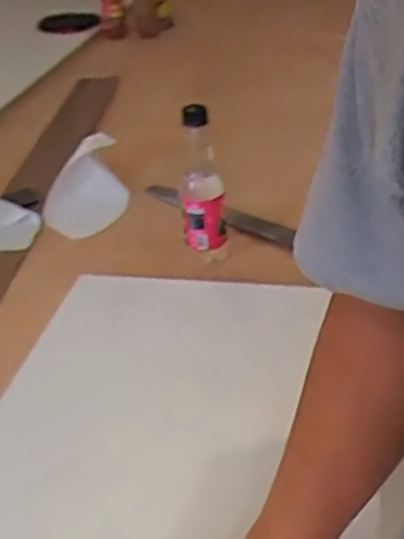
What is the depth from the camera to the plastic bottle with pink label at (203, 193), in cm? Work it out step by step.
Edge pixels: (196, 103), (206, 262)
Real size across the line of sight ≈ 19.2 cm
Apparent size = √((206 - 196)² + (262 - 103)²) = 159 px
Focal length ≈ 700 px
Depth = focal length · real size / apparent size = 700 · 19.2 / 159 = 84.5 cm
